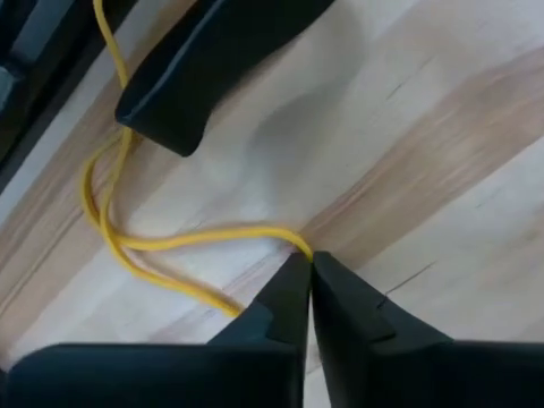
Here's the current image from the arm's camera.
[INFO] pixel (x=353, y=177) camera distance: 9 cm.
[INFO] closer one (pixel (x=498, y=202), pixel (x=110, y=237)): Pixel (x=498, y=202).
[INFO] distance from camera to pixel (x=251, y=102): 9 cm.
[INFO] sensor-to-pixel (x=292, y=135) distance: 9 cm.
[INFO] depth at pixel (x=167, y=166): 10 cm.
[INFO] pixel (x=217, y=146) camera depth: 10 cm.
[INFO] true distance pixel (x=251, y=102) to pixel (x=353, y=177): 3 cm.
[INFO] line length pixel (x=217, y=146) to pixel (x=498, y=202): 7 cm.
